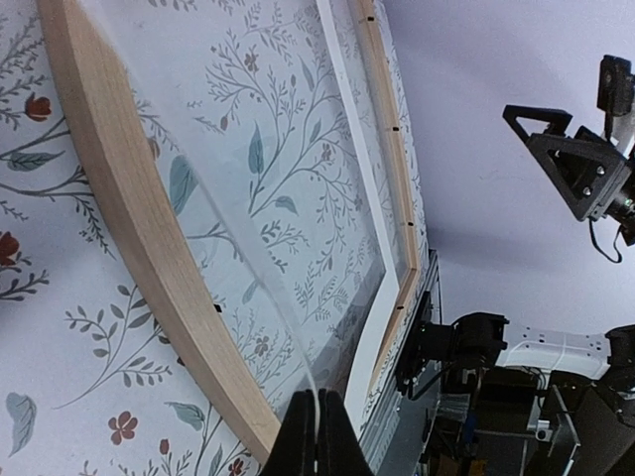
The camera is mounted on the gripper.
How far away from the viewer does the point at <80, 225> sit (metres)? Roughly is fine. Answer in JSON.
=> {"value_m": 0.11}
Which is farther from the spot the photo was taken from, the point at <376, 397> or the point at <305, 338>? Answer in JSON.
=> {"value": "point at <376, 397>"}
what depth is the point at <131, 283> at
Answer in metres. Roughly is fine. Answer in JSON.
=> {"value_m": 0.13}
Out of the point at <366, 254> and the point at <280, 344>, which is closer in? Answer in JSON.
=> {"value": "point at <280, 344>"}
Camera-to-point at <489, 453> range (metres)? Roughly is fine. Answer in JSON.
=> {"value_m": 2.69}
